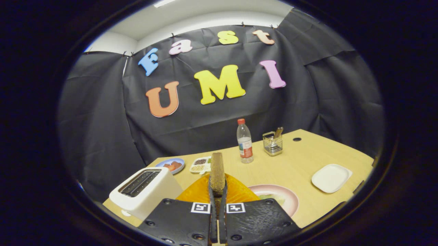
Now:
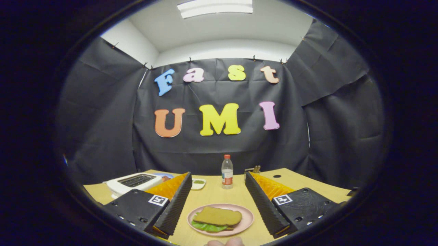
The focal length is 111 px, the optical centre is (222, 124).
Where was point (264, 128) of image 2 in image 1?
[270, 86]
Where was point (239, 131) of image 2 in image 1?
[243, 92]
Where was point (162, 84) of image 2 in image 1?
[147, 64]
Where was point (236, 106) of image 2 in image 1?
[235, 67]
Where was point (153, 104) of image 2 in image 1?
[142, 87]
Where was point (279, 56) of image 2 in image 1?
[269, 23]
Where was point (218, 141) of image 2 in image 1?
[222, 107]
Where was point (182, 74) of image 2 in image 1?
[167, 49]
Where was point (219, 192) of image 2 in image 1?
[242, 169]
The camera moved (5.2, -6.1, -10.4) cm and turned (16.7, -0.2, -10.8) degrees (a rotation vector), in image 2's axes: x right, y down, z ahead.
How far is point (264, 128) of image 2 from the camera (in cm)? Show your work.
In image 1: (270, 86)
Lens distortion: too large to triangulate
Depth ≈ 95.9 cm
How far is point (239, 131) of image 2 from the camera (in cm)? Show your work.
In image 1: (243, 92)
Lens distortion: too large to triangulate
Depth ≈ 96.6 cm
